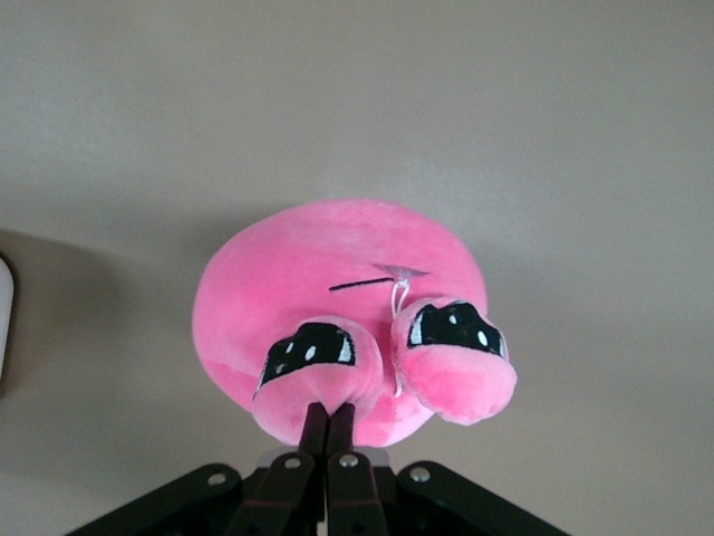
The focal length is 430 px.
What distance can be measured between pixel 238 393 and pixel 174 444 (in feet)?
0.99

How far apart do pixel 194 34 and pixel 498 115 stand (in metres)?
0.31

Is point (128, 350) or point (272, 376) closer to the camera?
point (272, 376)

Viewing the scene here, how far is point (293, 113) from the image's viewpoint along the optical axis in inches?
16.84

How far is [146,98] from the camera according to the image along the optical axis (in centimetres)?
42.3

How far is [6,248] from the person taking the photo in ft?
1.43

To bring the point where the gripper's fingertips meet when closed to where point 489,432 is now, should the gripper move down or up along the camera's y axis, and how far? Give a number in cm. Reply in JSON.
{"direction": "down", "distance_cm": 12.0}

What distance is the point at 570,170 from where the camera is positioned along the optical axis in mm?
440

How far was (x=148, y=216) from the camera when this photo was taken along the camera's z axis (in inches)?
17.21

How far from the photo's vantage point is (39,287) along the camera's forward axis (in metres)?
0.44

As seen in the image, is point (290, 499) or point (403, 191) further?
point (403, 191)

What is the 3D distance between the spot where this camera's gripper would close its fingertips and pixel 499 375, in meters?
0.07

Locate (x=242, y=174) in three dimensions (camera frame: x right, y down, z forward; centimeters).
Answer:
(-11.8, -9.6, 43.4)

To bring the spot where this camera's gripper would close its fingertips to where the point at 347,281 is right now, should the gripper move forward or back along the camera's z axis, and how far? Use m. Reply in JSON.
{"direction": "forward", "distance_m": 0.059}

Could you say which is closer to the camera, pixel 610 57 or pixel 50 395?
pixel 610 57

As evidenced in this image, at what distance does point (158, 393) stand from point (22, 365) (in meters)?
0.14

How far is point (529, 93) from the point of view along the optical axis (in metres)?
0.43

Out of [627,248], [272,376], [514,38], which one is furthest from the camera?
[627,248]

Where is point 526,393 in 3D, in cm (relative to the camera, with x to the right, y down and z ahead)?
(18.2, 13.5, 46.9)

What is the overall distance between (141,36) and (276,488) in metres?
0.46

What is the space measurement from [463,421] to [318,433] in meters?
0.06

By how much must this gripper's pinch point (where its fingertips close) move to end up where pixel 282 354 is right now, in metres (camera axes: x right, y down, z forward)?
(-0.019, -0.026, 0.006)

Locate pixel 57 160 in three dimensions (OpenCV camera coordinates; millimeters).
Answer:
(-302, -110, 428)

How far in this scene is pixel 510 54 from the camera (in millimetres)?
425

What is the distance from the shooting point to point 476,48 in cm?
42.4

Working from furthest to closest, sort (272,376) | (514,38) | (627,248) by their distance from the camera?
(627,248) → (514,38) → (272,376)
